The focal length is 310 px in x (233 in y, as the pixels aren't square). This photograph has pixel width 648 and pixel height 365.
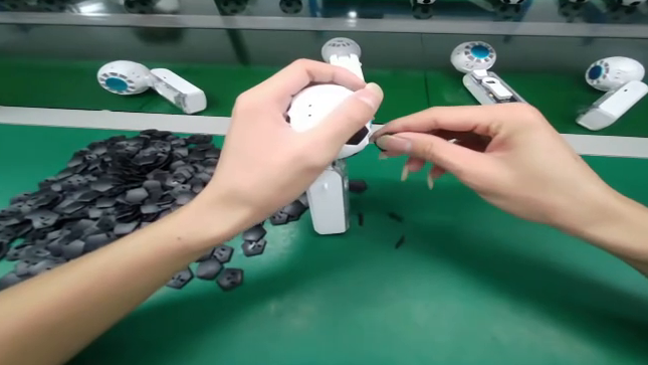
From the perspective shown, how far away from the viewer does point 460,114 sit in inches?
6.46

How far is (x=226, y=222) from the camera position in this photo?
183mm

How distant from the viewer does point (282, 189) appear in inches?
6.71

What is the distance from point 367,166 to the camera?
337mm

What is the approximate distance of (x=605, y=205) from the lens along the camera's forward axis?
0.489ft

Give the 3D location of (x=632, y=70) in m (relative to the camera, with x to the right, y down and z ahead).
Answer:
(0.420, -0.191, 0.347)

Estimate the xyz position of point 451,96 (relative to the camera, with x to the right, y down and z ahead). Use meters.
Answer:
(0.213, -0.184, 0.477)

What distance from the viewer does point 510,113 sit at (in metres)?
0.150

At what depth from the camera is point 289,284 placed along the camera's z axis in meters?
0.290

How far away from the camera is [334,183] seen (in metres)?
0.232

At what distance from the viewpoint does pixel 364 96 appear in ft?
0.534
